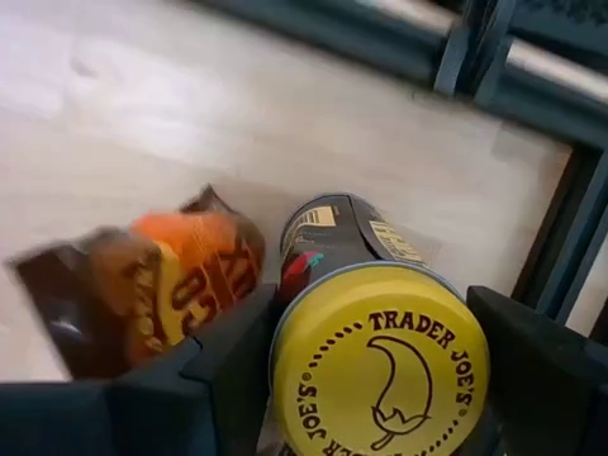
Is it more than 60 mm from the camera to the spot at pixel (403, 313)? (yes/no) Yes.
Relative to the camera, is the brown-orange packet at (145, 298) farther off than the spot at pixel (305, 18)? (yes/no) No.
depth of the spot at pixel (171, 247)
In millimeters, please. 107 mm.
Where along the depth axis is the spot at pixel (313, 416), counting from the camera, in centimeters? 7.9 cm.
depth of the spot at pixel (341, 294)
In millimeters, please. 78 mm.
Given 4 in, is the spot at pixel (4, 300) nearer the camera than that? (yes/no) No.
